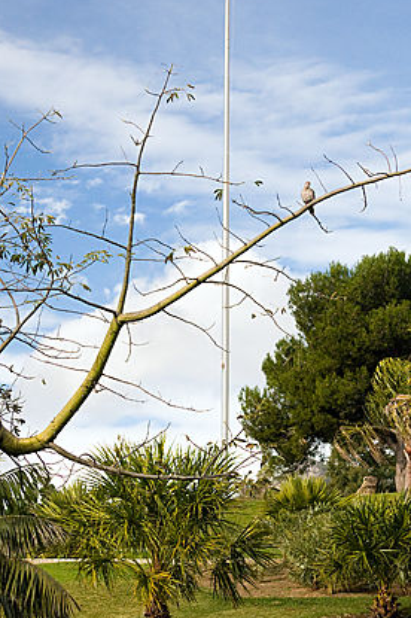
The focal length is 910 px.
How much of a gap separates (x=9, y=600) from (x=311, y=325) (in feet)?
93.5

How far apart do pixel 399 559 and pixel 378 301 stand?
1979 centimetres

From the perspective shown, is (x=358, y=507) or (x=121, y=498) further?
(x=358, y=507)

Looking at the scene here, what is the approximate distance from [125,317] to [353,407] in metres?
30.5

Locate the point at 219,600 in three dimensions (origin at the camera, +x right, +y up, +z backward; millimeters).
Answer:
(318, -6513, -20291)

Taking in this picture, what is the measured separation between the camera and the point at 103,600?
21422 mm

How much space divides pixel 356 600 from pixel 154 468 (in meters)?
9.76

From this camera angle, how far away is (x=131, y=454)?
13.2 meters

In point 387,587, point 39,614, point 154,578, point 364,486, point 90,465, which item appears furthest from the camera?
point 364,486

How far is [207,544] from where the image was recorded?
12.7m

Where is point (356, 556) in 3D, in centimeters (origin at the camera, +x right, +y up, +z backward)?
(292, -478, -1751)

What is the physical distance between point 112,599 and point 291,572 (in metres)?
4.68

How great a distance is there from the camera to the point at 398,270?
36482 millimetres

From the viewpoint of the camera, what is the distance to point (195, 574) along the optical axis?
43.8 feet

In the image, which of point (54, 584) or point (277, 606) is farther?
point (277, 606)

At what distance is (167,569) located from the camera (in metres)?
12.7

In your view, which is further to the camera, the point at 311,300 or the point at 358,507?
the point at 311,300

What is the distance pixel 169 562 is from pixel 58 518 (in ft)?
5.64

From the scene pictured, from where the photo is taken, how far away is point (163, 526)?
12691 millimetres

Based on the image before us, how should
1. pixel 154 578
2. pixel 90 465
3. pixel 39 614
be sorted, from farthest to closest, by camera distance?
pixel 154 578, pixel 39 614, pixel 90 465

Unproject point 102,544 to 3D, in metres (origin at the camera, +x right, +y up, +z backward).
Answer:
(-1.46, -3.32, -12.89)

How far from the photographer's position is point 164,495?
42.2 ft

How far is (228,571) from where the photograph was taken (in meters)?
13.3
